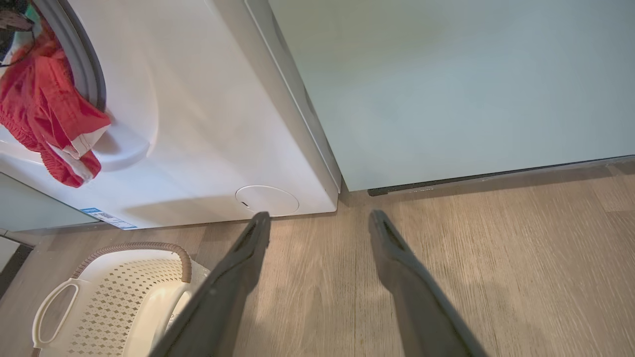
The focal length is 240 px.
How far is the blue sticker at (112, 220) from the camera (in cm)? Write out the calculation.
True size ≈ 11.1 cm
Edge pixels: (85, 208), (132, 229)
Size in the image = √((132 - 85)² + (229 - 208)²) = 51 px
Distance from the camera = focal length · true size / size in the image = 240 · 11.1 / 51 = 52.2 cm
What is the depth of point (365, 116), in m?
0.253
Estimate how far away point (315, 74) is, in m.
0.216
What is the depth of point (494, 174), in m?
0.335
